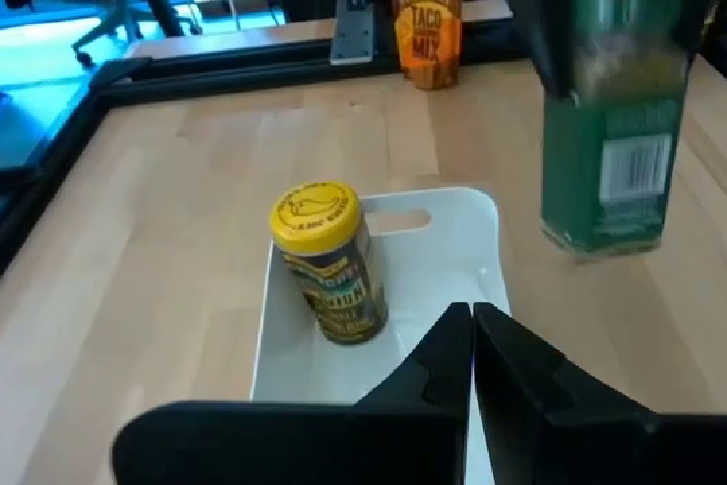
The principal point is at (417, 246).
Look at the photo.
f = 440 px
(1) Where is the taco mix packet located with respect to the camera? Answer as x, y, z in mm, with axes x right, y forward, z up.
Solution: (13, 447, 229)
